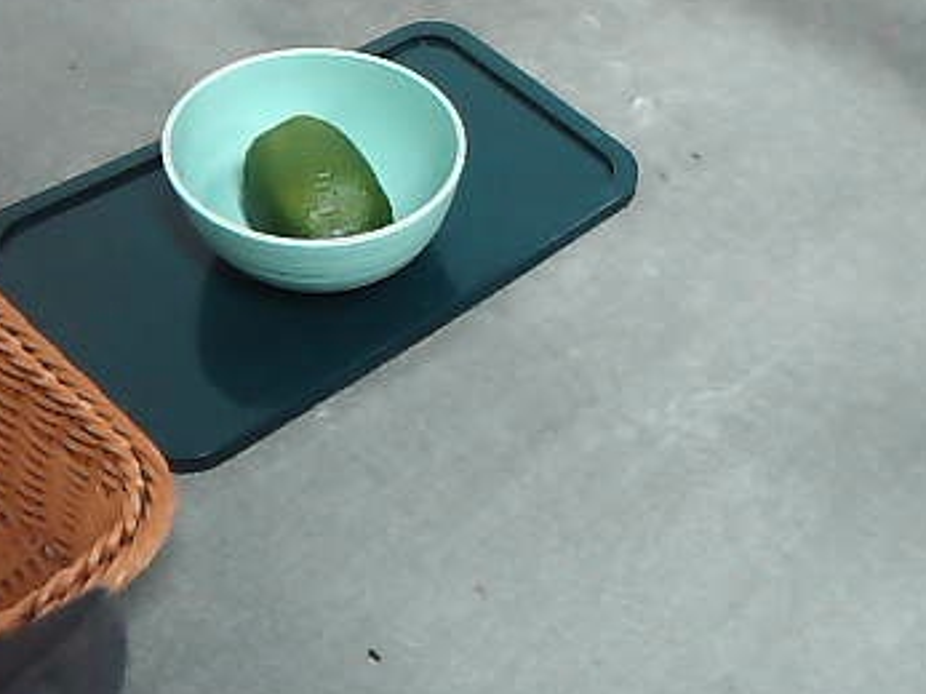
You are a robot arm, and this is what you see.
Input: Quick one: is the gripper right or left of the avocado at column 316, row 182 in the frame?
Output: right
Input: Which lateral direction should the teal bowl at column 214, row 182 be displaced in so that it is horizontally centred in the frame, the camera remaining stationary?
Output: right
